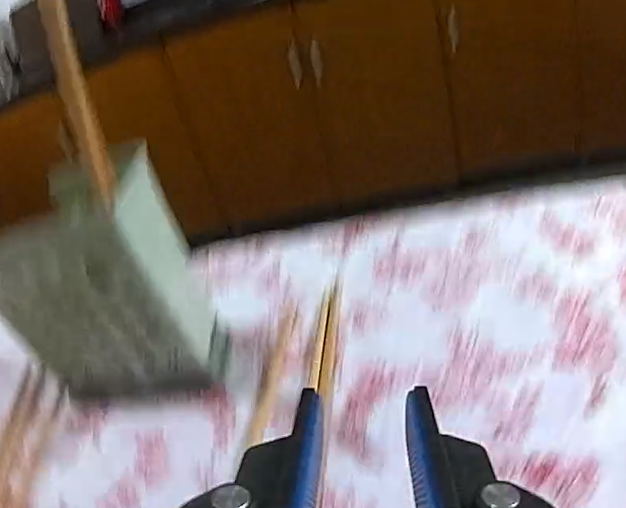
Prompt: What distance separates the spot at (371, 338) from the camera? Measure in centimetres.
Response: 30.2

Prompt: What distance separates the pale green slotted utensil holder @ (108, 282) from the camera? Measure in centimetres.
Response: 24.4

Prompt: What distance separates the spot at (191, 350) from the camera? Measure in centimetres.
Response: 28.0

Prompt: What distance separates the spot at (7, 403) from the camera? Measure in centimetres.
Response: 33.9

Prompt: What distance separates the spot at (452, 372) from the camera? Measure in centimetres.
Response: 26.5

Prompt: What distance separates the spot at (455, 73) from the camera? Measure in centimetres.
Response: 127.8

